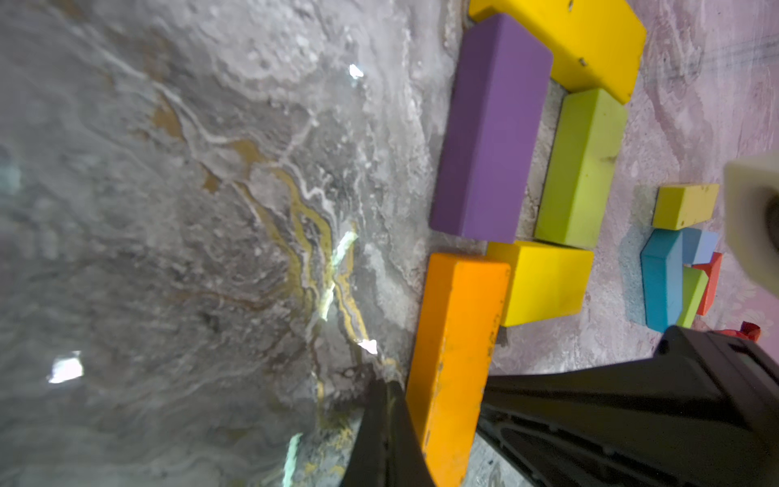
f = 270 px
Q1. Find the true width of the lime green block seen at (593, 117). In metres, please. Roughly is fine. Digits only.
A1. 0.03

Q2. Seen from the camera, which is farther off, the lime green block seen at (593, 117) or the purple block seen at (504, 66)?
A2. lime green block

